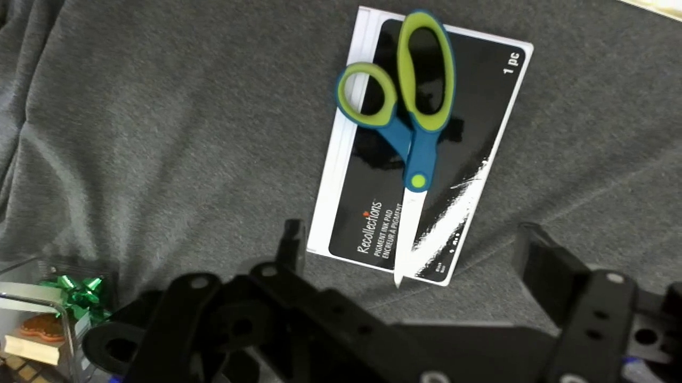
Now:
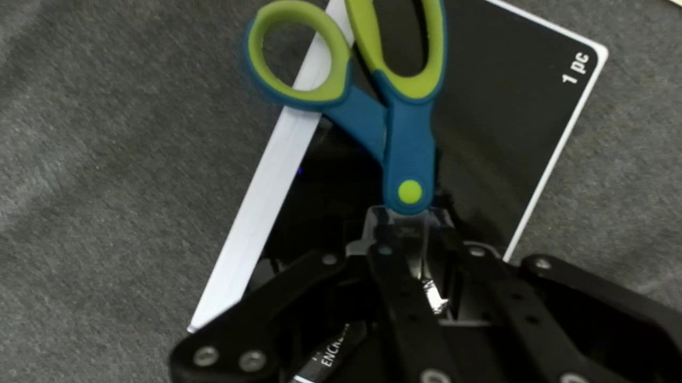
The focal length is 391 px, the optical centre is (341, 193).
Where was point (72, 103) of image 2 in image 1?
[233, 126]
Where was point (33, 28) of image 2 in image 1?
[203, 84]
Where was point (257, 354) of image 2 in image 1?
on the gripper
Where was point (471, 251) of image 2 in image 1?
on the gripper
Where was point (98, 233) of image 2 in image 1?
[262, 197]
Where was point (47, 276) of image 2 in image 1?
[238, 224]
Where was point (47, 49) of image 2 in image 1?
[213, 95]
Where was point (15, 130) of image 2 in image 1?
[205, 145]
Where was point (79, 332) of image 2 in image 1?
[261, 251]
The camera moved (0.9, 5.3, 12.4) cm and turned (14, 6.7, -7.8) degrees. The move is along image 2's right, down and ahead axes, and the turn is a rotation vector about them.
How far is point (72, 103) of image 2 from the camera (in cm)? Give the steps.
Same point in image 1: (233, 126)
Lens distortion: small
Corrected for the turn = (233, 126) rotated by (-14, -6.7, 7.8) degrees = (188, 204)
Parallax in x = 188 − 72 = 116 px
Pixels from centre = 188 − 341 = -153 px
Depth = (focal length × move right − pixels from centre × move ahead) ÷ parallax = (391 × 0.9 − (-153) × 12.4) ÷ 116 = (351.9 − (-1897.2)) ÷ 116 = 2249.1 ÷ 116 = 19.4 cm
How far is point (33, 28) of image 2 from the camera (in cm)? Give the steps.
Same point in image 1: (203, 84)
Lens distortion: small
Corrected for the turn = (203, 84) rotated by (-14, -6.7, 7.8) degrees = (166, 159)
Parallax in x = 166 − 33 = 133 px
Pixels from centre = 166 − 341 = -175 px
Depth = (focal length × move right − pixels from centre × move ahead) ÷ parallax = (391 × 0.9 − (-175) × 12.4) ÷ 133 = (351.9 − (-2170)) ÷ 133 = 2521.9 ÷ 133 = 19.0 cm
